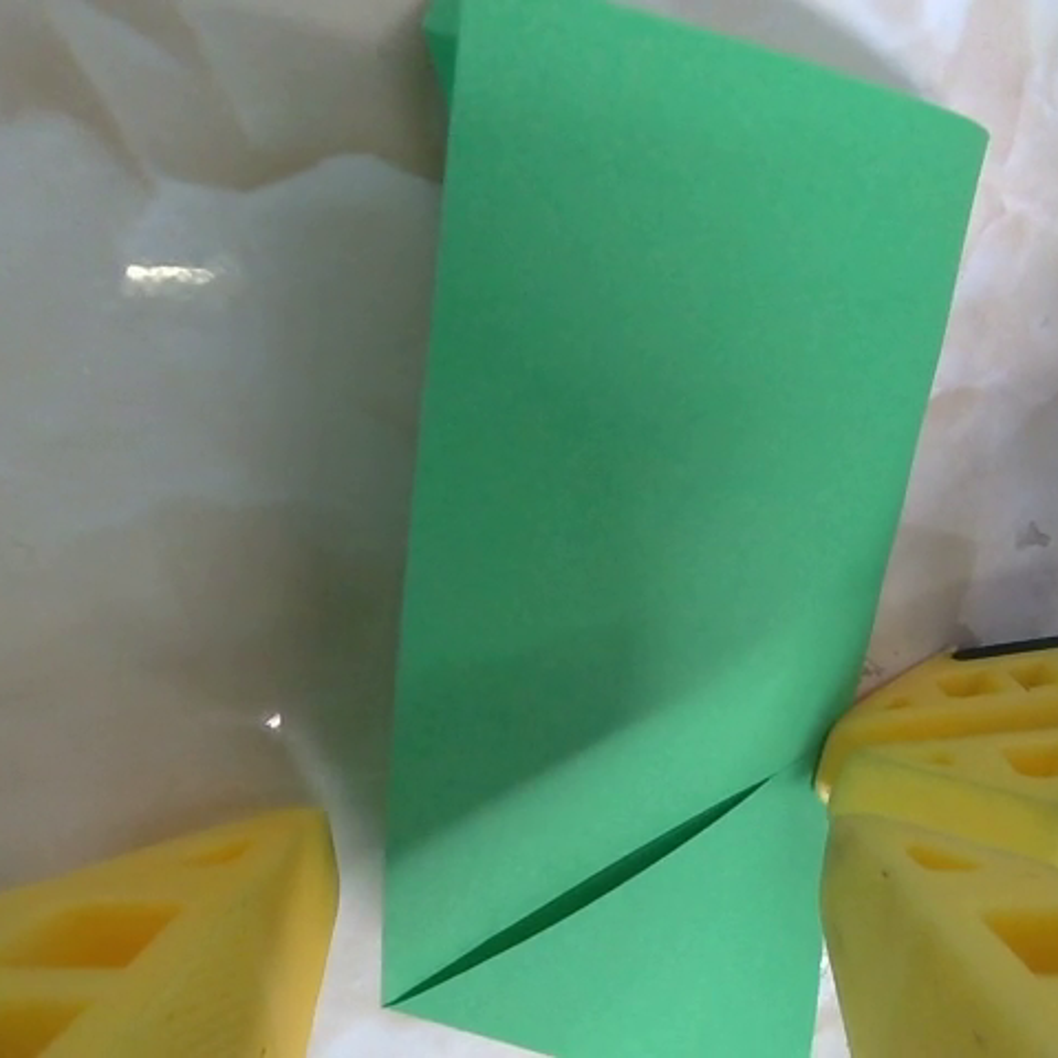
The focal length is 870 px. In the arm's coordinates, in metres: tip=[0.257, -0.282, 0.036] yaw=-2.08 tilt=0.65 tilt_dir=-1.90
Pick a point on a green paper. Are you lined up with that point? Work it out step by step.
Green paper: at (704, 230)
Going straight down, the gripper lands at: (492, 771)
Offset right in the picture: about 0.030 m
Offset up in the picture: about 0.064 m
Picture right, in the arm's axes = (cos(yaw), sin(yaw)) = (cos(-2.08), sin(-2.08)) = (-0.487, -0.873)
Picture up, in the arm's axes = (-sin(yaw), cos(yaw)) = (0.873, -0.487)
Move = offset right * picture right + offset up * picture up = 0.030 * (-0.487, -0.873) + 0.064 * (0.873, -0.487) = (0.041, -0.057) m
Goal = tip + move = (0.257, -0.282) + (0.041, -0.057) = (0.298, -0.339) m
Length of the move = sqrt(0.041^2 + (-0.057)^2) = 0.070 m
Lined up (within 0.02 m)? 0.070 >= 0.02, so no
